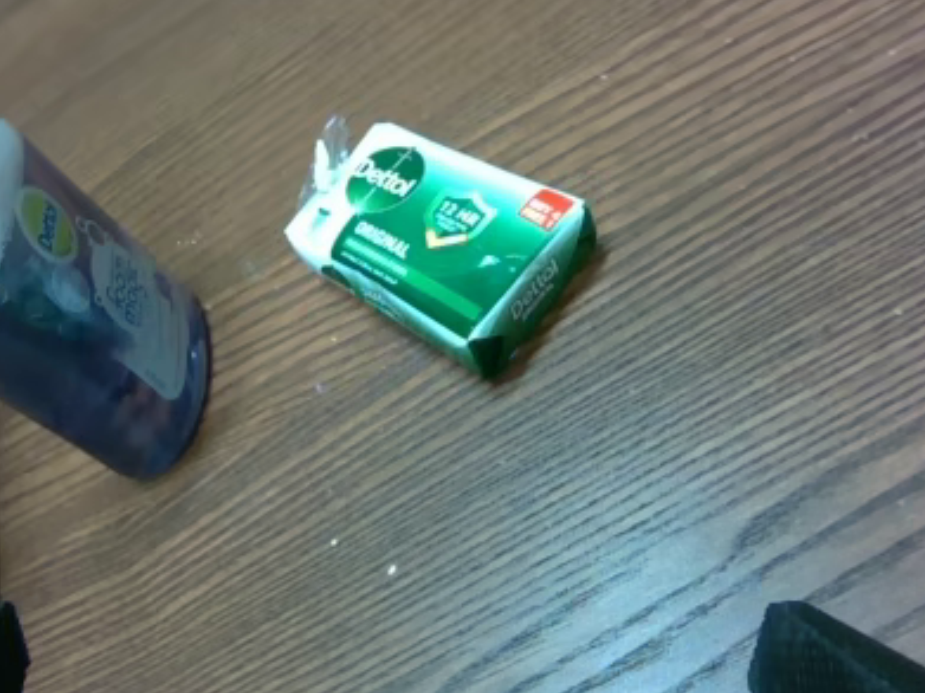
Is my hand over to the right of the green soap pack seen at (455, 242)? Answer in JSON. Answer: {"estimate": false}
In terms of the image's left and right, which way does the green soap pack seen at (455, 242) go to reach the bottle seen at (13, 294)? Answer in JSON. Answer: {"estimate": "left"}
